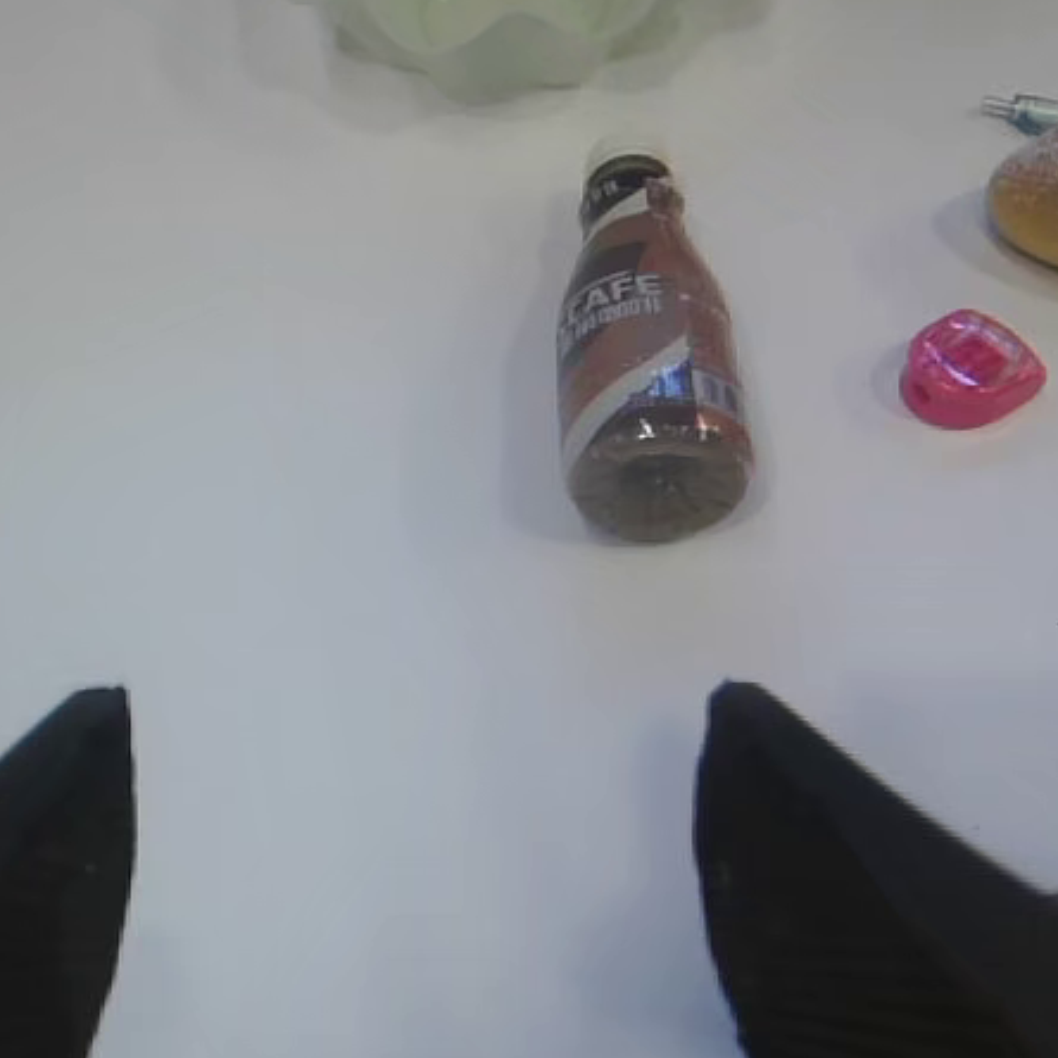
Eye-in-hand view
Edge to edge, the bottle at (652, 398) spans 55 mm.
